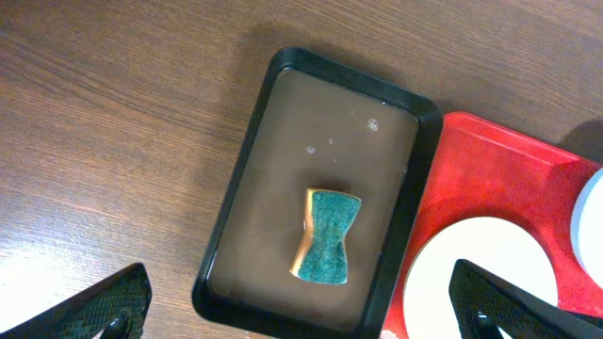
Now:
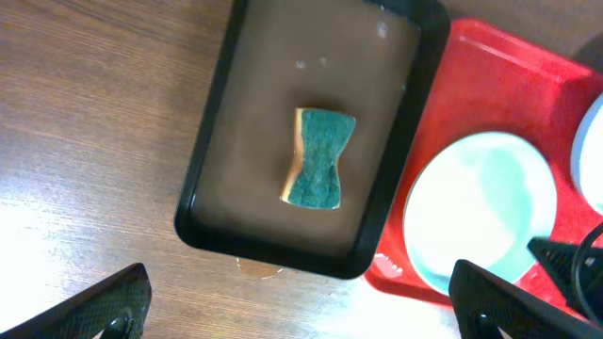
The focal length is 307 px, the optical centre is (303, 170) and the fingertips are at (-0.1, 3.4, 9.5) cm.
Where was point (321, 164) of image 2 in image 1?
[329, 241]
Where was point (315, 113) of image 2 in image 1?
[324, 194]
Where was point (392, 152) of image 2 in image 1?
[395, 230]
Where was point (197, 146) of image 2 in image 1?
[218, 221]
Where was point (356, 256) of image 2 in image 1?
[363, 330]
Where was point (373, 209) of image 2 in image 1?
[379, 283]
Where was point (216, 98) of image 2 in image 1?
[237, 177]
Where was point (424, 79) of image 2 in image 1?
[423, 162]
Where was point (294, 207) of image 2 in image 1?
[303, 282]
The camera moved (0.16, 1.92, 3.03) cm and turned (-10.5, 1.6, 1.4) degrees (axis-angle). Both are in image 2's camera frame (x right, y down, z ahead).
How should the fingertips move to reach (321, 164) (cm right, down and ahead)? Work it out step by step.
Match in image 1: (329, 241)
Lens distortion: small
Without the rotation = (329, 241) rotated by (10.5, -1.6, -1.4) degrees = (321, 183)
Parallax in y = 183 - 164 = 19 px
Pixels from centre = 183 - 170 = 13 px
Depth = (focal length * move down - pixels from centre * move ahead) / parallax = (307 * 1.92 - 13 * 3.03) / 19 = (589.44 - 39.39) / 19 = 550.05 / 19 = 28.9 cm
Right of the camera = (x - centre x) * depth / focal length = (321 - 303) * 28.9 / 307 = 1.7 cm
Down from the camera = (y - centre y) * depth / focal length = (164 - 170) * 28.9 / 307 = -0.6 cm
Offset = (right, down, depth) - fingertips = (1.7, -0.6, 28.9) - (-0.1, 3.4, 9.5) = (1.8, -4.0, 19.4) cm
Between the fingers? no
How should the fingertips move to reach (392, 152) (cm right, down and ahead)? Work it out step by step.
Match in image 1: (395, 230)
Lens distortion: small
Without the rotation = (395, 230) rotated by (10.5, -1.6, -1.4) degrees = (385, 171)
Parallax in y = 171 - 152 = 19 px
Pixels from centre = 171 - 170 = 1 px
Depth = (focal length * move down - pixels from centre * move ahead) / parallax = (307 * 1.92 - 1 * 3.03) / 19 = (589.44 - 3.03) / 19 = 586.41 / 19 = 30.9 cm
Right of the camera = (x - centre x) * depth / focal length = (392 - 303) * 30.9 / 307 = 9.0 cm
Down from the camera = (y - centre y) * depth / focal length = (152 - 170) * 30.9 / 307 = -1.8 cm
Offset = (right, down, depth) - fingertips = (9.0, -1.8, 30.9) - (-0.1, 3.4, 9.5) = (9.1, -5.2, 21.4) cm
Between the fingers? no
